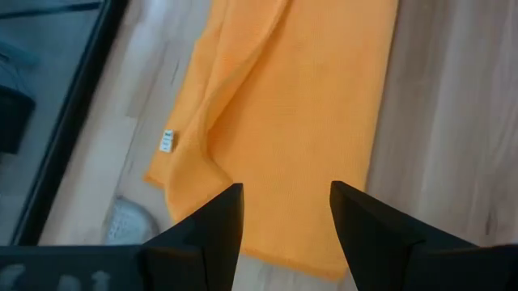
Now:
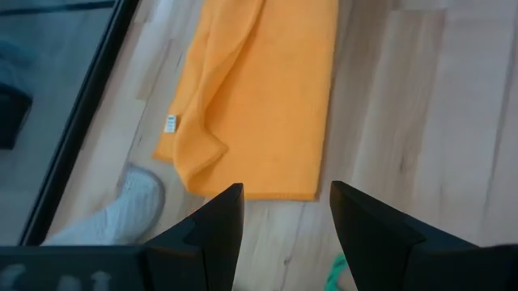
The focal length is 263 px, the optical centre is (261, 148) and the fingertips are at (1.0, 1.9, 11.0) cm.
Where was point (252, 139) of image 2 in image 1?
[265, 173]
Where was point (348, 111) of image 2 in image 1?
[401, 141]
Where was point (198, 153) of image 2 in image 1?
[197, 185]
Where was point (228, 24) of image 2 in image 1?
[244, 23]
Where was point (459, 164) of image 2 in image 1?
out of view
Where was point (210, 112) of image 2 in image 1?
[215, 135]
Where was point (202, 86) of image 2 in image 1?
[207, 100]
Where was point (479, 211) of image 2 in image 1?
out of view
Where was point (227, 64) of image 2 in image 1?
[241, 73]
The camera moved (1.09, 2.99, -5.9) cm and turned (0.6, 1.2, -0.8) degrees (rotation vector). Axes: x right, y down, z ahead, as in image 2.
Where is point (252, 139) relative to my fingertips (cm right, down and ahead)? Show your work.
Same point in image 1: (265, 173)
Lens distortion: small
With the camera's turn undone = (265, 173) rotated by (-0.6, -1.2, 0.8) degrees = (259, 176)
Shift in y = 176 - 139 = 37 px
Pixels from centre = 176 - 148 = 28 px
Depth = (focal length * move down - pixels from centre * move ahead) / shift = (263 * 2.99 - 28 * (-5.9)) / 37 = (786.37 - (-165.2)) / 37 = 951.57 / 37 = 25.7 cm
Right of the camera = (x - centre x) * depth / focal length = (252 - 261) * 25.7 / 263 = -0.9 cm
Down from the camera = (y - centre y) * depth / focal length = (139 - 148) * 25.7 / 263 = -0.9 cm
Offset = (right, down, depth) - fingertips = (-0.9, -0.9, 25.7) - (1.0, 1.9, 11.0) = (-1.9, -2.8, 14.7) cm
Between the fingers? no
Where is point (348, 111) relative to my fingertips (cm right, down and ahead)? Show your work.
Same point in image 1: (401, 141)
Lens distortion: small
With the camera's turn undone = (401, 141) rotated by (-0.6, -1.2, 0.8) degrees = (394, 146)
Shift in x = 394 - 348 = 46 px
Pixels from centre = 394 - 261 = 133 px
Depth = (focal length * move right - pixels from centre * move ahead) / shift = (263 * 1.09 - 133 * (-5.9)) / 46 = (286.67 - (-784.7)) / 46 = 1071.37 / 46 = 23.3 cm
Right of the camera = (x - centre x) * depth / focal length = (348 - 261) * 23.3 / 263 = 7.7 cm
Down from the camera = (y - centre y) * depth / focal length = (111 - 148) * 23.3 / 263 = -3.3 cm
Offset = (right, down, depth) - fingertips = (7.7, -3.3, 23.3) - (1.0, 1.9, 11.0) = (6.7, -5.2, 12.3) cm
Between the fingers? no
